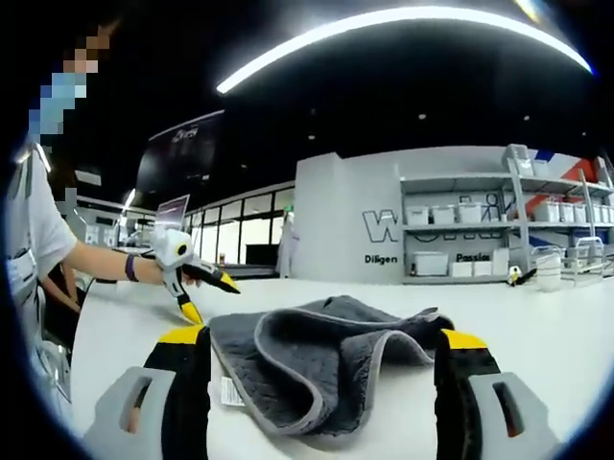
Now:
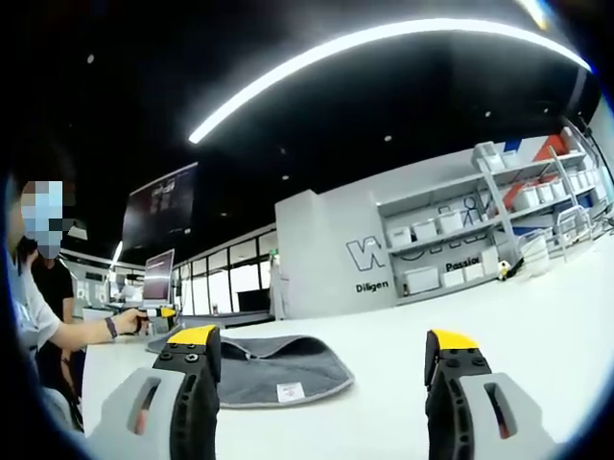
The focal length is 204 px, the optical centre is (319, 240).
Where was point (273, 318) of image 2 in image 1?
[278, 275]
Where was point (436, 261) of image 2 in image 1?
[447, 248]
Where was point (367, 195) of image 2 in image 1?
[392, 168]
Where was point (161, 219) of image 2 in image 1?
[179, 165]
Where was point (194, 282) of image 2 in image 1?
[204, 230]
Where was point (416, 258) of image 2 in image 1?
[429, 240]
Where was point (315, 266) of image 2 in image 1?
[328, 229]
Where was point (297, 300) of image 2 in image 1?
[305, 260]
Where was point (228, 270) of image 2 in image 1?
[240, 222]
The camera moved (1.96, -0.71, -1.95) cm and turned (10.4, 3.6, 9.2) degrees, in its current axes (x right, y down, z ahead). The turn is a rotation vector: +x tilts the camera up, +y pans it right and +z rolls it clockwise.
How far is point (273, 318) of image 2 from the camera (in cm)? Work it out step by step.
Same point in image 1: (278, 275)
Lens distortion: too large to triangulate
Estimated depth ≈ 278.3 cm
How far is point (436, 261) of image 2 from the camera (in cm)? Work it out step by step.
Same point in image 1: (447, 248)
Lens distortion: too large to triangulate
Estimated depth ≈ 238.1 cm
